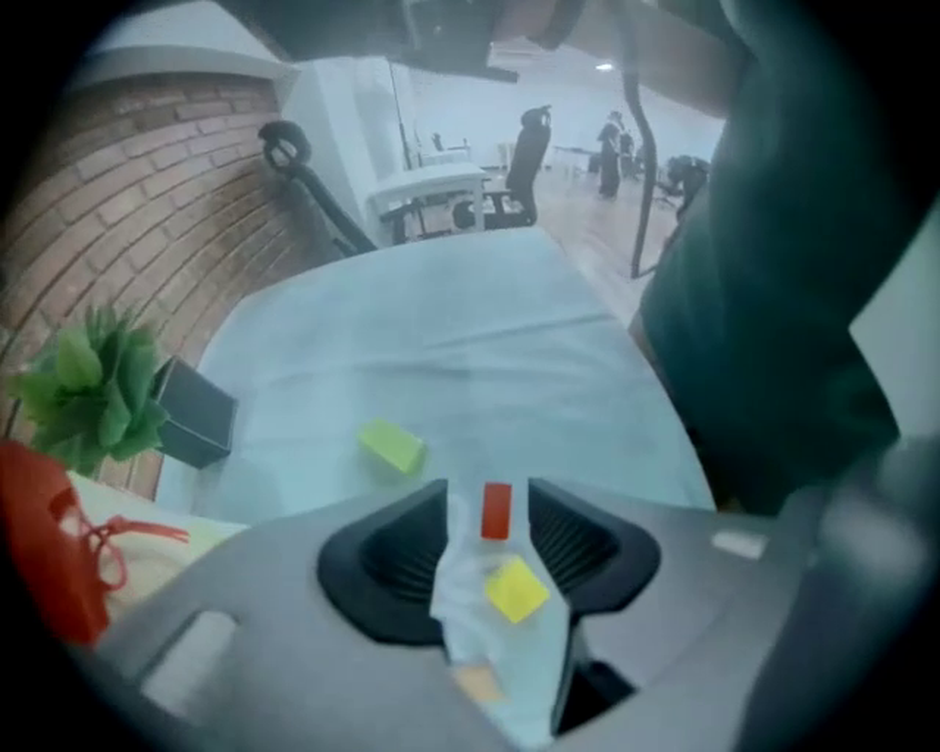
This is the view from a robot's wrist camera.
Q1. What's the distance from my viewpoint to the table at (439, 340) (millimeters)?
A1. 267

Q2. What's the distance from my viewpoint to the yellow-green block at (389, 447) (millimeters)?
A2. 182

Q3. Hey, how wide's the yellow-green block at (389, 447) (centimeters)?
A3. 3.3

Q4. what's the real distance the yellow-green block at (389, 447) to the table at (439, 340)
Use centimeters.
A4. 13.9

